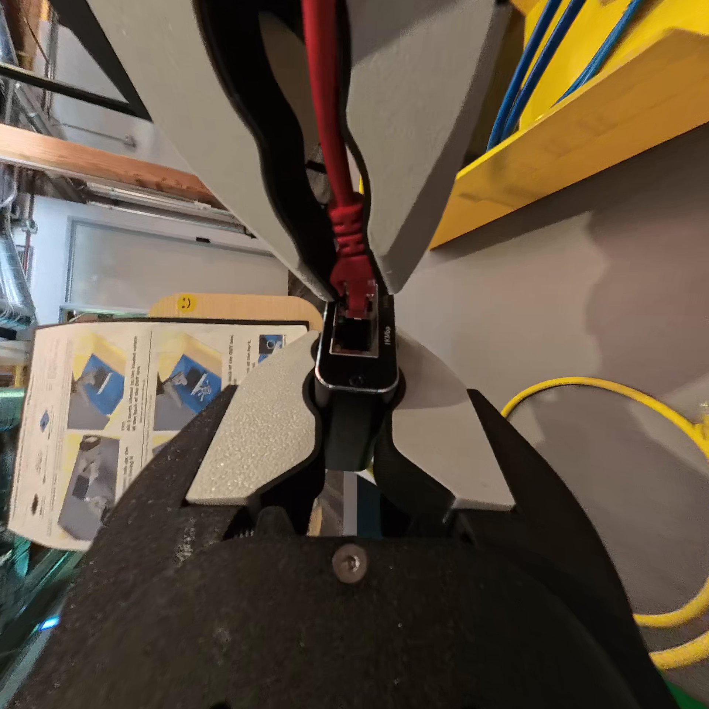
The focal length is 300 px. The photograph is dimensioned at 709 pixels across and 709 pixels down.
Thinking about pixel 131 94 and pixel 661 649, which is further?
pixel 661 649

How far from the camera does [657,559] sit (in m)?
0.19

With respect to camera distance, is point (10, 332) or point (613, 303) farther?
point (10, 332)

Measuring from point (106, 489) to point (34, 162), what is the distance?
10.122 feet

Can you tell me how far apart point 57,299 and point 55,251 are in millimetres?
512

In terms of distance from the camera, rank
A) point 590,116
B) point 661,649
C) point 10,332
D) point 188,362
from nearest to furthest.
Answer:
point 590,116 < point 661,649 < point 188,362 < point 10,332

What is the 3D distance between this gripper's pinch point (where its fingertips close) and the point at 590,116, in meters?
0.18

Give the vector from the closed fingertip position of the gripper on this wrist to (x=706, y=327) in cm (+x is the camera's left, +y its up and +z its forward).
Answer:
(-20.9, 0.7, 3.2)

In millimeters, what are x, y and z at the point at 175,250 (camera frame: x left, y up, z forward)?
(2225, 1293, 3699)

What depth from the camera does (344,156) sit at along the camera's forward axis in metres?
0.06

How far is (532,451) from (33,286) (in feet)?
14.74

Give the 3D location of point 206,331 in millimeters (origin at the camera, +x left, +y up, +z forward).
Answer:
(196, 30, 395)

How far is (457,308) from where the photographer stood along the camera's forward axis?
354 mm

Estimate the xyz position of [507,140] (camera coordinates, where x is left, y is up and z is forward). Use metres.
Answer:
(-0.095, 0.132, 0.184)

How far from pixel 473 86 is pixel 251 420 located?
0.276ft

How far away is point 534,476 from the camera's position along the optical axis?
68 millimetres

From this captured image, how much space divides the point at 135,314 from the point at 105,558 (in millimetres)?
4198

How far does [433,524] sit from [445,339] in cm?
32.9

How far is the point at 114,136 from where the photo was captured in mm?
4009

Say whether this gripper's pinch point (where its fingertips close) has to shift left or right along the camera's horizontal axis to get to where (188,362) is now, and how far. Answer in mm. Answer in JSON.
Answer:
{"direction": "left", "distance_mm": 215}

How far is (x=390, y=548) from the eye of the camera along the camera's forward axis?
0.169 ft

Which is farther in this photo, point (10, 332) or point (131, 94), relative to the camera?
point (10, 332)

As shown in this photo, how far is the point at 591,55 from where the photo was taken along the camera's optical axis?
0.23 meters

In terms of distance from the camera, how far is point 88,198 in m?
3.70

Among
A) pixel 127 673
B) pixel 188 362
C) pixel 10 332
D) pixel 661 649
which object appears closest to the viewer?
pixel 127 673

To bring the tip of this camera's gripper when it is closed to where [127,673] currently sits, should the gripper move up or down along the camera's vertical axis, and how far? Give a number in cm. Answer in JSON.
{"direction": "down", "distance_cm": 5.0}

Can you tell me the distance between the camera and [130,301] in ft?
11.28
